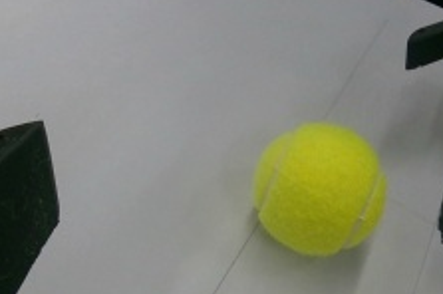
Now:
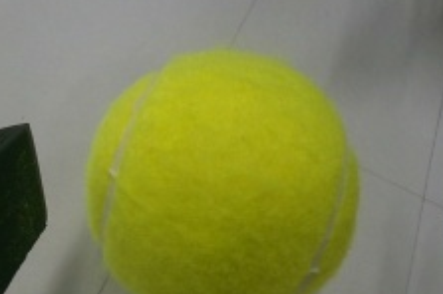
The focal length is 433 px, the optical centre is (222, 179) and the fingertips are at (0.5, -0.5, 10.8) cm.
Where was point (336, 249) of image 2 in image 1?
[374, 211]
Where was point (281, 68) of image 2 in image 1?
[350, 131]
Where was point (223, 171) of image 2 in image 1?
[325, 166]
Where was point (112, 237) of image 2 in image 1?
[272, 195]
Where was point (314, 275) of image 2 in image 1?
[361, 221]
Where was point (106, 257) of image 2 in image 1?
[264, 209]
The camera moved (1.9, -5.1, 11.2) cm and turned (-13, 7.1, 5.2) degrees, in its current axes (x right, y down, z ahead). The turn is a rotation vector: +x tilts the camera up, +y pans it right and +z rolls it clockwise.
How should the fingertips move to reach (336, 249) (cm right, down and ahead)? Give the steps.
Match in image 1: (374, 211)
Lens distortion: small
With the camera's turn undone = (374, 211) rotated by (13, -7.1, -5.2) degrees = (315, 101)
Disparity in y = 101 - 249 = -148 px
Pixels from centre = 101 - 179 = -78 px
Depth = (focal length * move down - pixels from centre * move ahead) / disparity = (433 * (-5.1) - (-78) * 11.2) / (-148) = (-2208.3 - (-873.6)) / (-148) = -1334.7 / (-148) = 9.0 cm
Right of the camera = (x - centre x) * depth / focal length = (336 - 222) * 9.0 / 433 = 2.4 cm
Down from the camera = (y - centre y) * depth / focal length = (249 - 179) * 9.0 / 433 = 1.5 cm
From the fingertips = (right, down, depth) - fingertips = (2.4, 1.5, 9.0) - (0.5, -0.5, 10.8) = (1.9, 2.0, -1.8) cm
Between the fingers? maybe
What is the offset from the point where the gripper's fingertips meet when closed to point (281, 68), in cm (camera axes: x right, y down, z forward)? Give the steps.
Match in image 1: (350, 131)
Lens distortion: small
With the camera's turn undone = (350, 131) rotated by (13, -7.1, -5.2) degrees = (289, 21)
Disparity in y = 21 - 68 = -47 px
Pixels from centre = 21 - 179 = -158 px
Depth = (focal length * move down - pixels from centre * move ahead) / disparity = (433 * (-5.1) - (-158) * 11.2) / (-47) = (-2208.3 - (-1769.6)) / (-47) = -438.7 / (-47) = 9.3 cm
Right of the camera = (x - centre x) * depth / focal length = (281 - 222) * 9.3 / 433 = 1.3 cm
Down from the camera = (y - centre y) * depth / focal length = (68 - 179) * 9.3 / 433 = -2.4 cm
From the fingertips = (right, down, depth) - fingertips = (1.3, -2.4, 9.3) - (0.5, -0.5, 10.8) = (0.8, -1.9, -1.5) cm
Between the fingers? no
